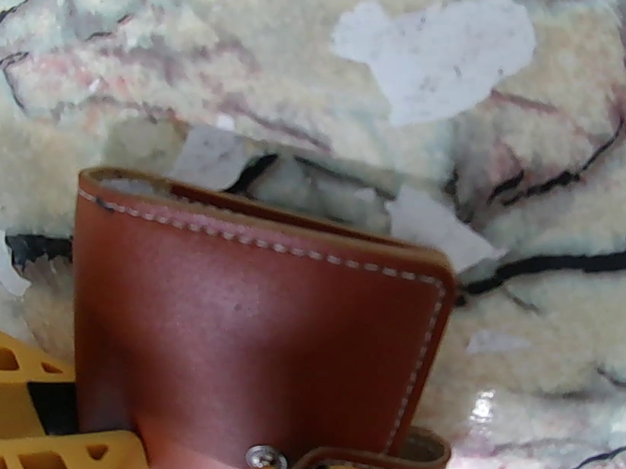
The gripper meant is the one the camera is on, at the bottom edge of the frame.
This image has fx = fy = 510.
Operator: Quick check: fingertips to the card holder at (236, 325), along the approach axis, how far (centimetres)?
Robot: It's 0.9 cm.
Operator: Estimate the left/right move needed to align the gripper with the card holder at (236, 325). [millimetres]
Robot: For the card holder at (236, 325): 14 mm to the left.
